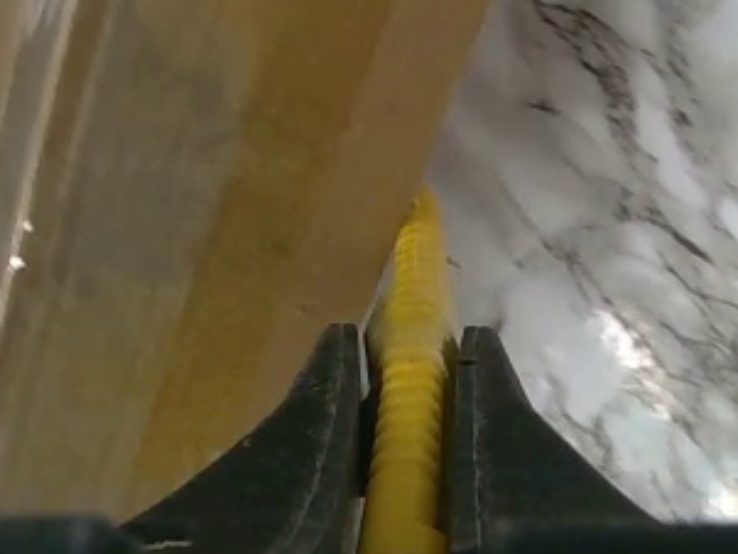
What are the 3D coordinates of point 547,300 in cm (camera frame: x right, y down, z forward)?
(5.0, 0.6, 26.3)

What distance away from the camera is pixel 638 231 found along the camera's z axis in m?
0.247

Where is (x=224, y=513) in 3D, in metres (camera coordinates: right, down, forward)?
(-0.013, 0.021, 0.088)

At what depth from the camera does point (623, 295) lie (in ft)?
0.831

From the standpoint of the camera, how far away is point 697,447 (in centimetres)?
25.6

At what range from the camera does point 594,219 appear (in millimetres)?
251

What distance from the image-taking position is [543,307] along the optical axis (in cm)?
26.5

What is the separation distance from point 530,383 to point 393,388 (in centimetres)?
15.6

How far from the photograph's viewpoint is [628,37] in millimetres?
235

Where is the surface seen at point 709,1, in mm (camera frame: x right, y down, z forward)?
(83, -67, 224)

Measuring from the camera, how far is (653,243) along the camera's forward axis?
0.246 m

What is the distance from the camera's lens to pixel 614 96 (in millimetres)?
240

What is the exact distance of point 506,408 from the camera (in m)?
0.109
